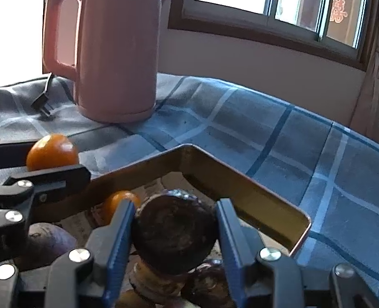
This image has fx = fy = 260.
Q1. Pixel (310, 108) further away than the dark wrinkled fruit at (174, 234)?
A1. Yes.

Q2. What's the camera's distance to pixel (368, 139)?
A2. 34cm.

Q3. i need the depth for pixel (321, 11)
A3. 145cm.

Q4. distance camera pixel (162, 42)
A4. 108cm.

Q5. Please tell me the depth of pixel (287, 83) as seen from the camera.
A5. 153cm.

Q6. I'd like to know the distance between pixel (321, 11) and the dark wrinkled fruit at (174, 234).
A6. 195cm.

